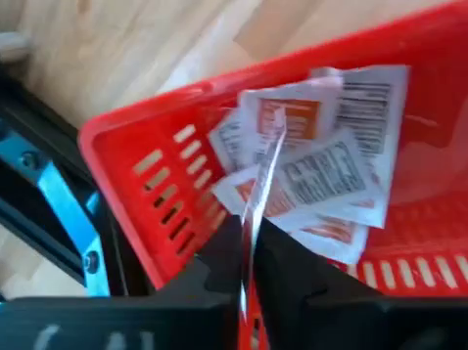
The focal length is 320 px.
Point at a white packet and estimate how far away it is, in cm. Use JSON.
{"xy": [307, 97], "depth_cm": 11.1}
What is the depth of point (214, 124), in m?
0.130
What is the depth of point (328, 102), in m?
0.110
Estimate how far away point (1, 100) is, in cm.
14.1
